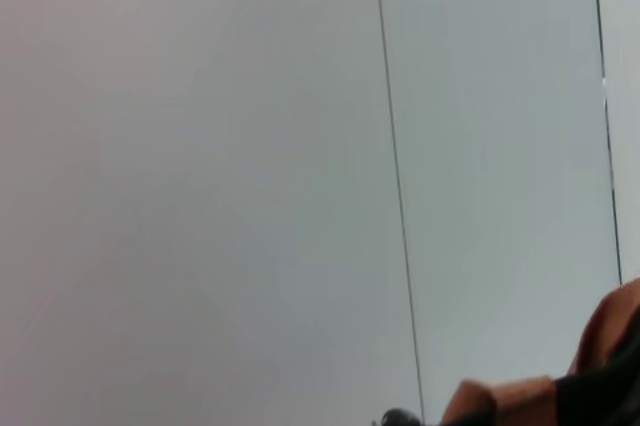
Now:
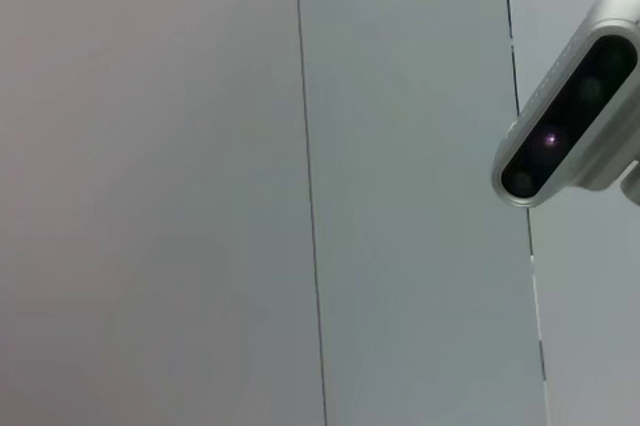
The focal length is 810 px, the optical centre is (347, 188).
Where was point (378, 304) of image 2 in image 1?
[449, 112]
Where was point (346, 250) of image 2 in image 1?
[416, 60]
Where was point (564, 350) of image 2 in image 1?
[633, 156]
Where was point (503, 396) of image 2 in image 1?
[571, 200]
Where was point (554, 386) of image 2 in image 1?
[621, 191]
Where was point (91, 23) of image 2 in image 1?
out of view
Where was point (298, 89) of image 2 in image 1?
out of view
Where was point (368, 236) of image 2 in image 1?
[438, 45]
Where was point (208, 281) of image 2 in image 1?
[287, 90]
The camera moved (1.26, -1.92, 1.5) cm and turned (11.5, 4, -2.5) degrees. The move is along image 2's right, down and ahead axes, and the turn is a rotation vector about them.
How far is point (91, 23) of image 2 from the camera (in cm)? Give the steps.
Same point in image 1: out of view, so can't triangulate
Estimated depth ~ 47.7 cm
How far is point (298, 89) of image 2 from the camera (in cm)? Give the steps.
Same point in image 1: out of view, so can't triangulate
Estimated depth ~ 62.4 cm
